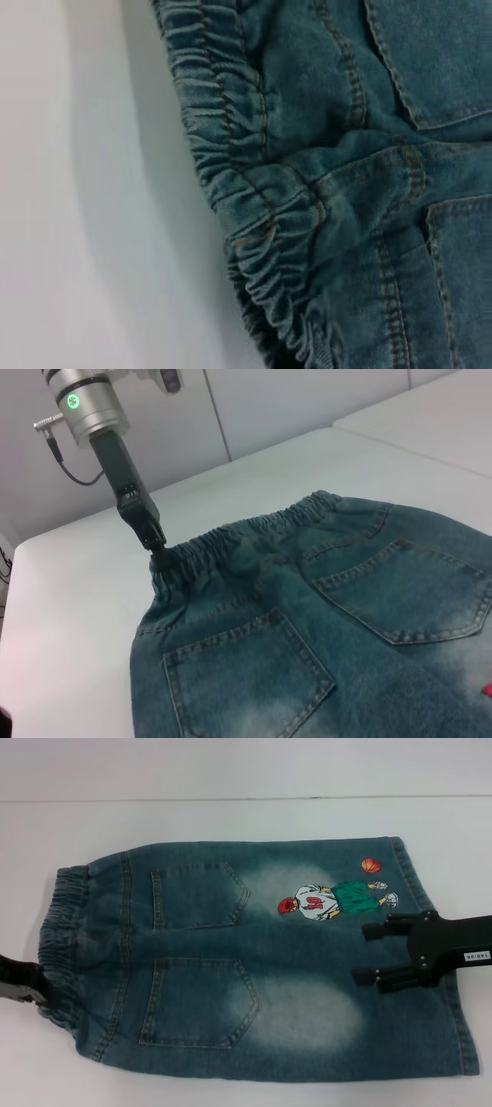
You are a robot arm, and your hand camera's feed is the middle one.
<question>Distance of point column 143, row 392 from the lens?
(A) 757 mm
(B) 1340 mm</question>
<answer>(A)</answer>
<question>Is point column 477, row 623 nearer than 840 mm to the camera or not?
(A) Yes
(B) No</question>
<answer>(A)</answer>
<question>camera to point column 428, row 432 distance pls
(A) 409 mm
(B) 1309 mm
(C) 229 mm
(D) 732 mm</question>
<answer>(D)</answer>
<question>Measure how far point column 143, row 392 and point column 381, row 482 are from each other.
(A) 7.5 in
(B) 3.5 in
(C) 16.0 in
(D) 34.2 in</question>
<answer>(C)</answer>
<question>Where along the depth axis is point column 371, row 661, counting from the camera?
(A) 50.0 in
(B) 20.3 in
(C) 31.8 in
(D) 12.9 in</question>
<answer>(D)</answer>
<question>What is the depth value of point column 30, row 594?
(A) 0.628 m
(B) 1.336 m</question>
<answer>(A)</answer>
